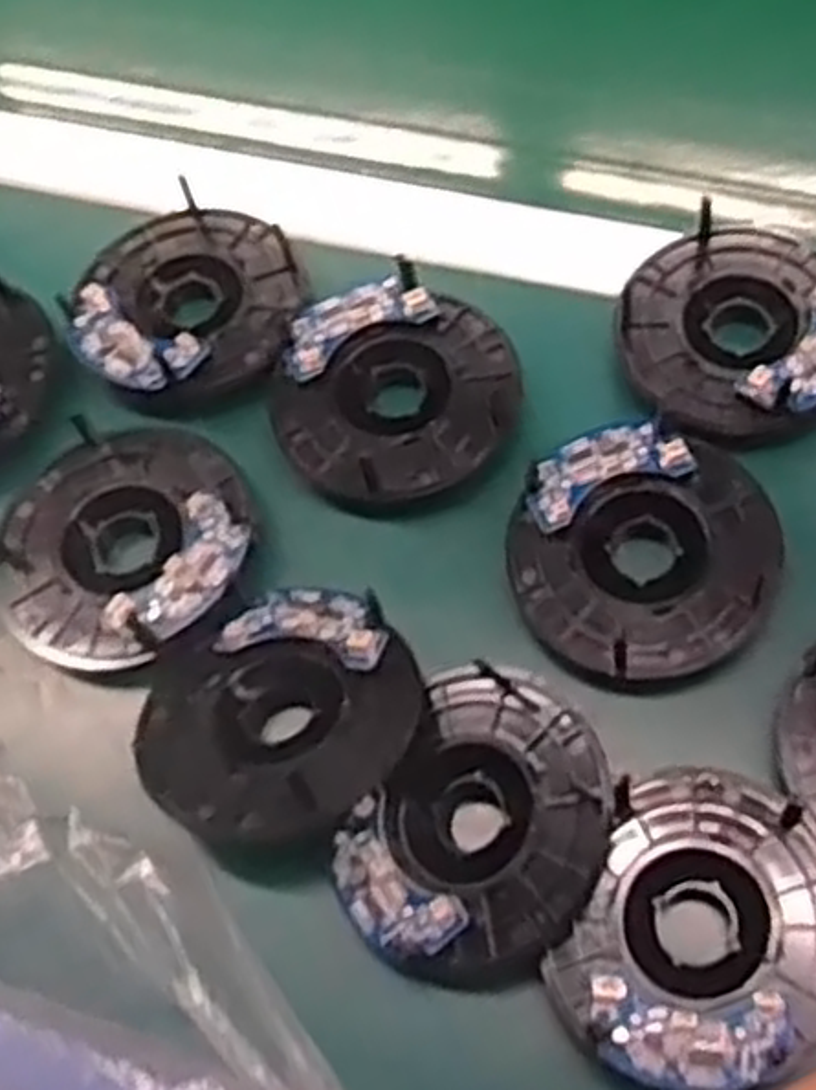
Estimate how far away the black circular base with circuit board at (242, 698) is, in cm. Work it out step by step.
Endpoints: (158, 808), (400, 633)
Actual size ≈ 10.6 cm
Size in the image = sqrt((400 - 158)^2 + (808 - 633)^2) = 299 px
Focal length ≈ 1250 px
Depth = focal length * actual size / size in the image = 1250 * 10.6 / 299 = 44.3 cm
